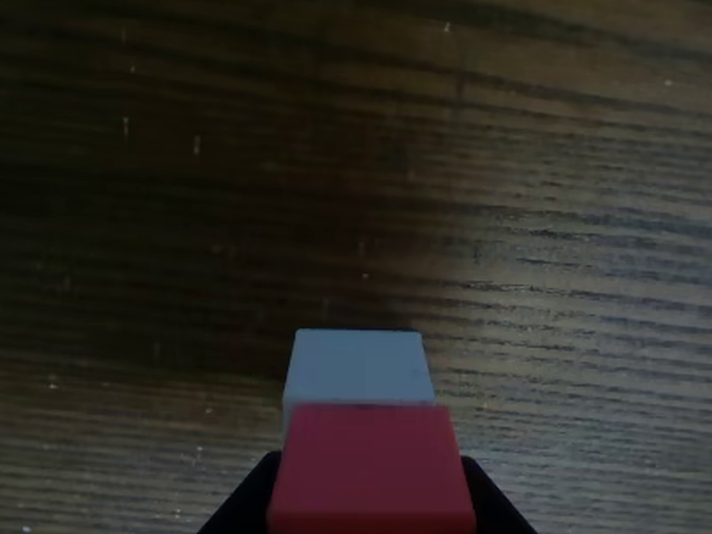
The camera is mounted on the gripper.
- If someone slid the red cube near column 373, row 506 over to the pale grey cube near column 359, row 369, would it travel up or down in the frame?
= up
- Is the red cube near column 373, row 506 farther from or closer to the camera than the pale grey cube near column 359, row 369? State which.
= closer
